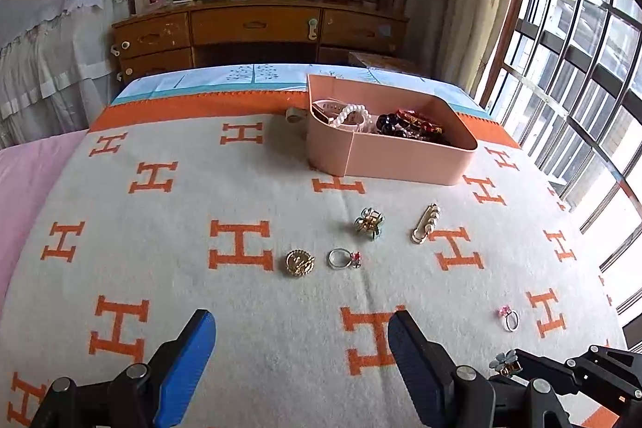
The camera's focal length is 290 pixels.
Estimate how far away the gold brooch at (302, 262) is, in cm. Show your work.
Actual size ≈ 2.0 cm
Edges: (284, 262), (314, 262)
Apparent size = 314 - 284 = 30 px
Distance = focal length * actual size / apparent size = 290 * 2.0 / 30 = 19.3 cm
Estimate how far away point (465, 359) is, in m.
0.159
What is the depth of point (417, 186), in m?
0.257
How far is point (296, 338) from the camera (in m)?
0.167
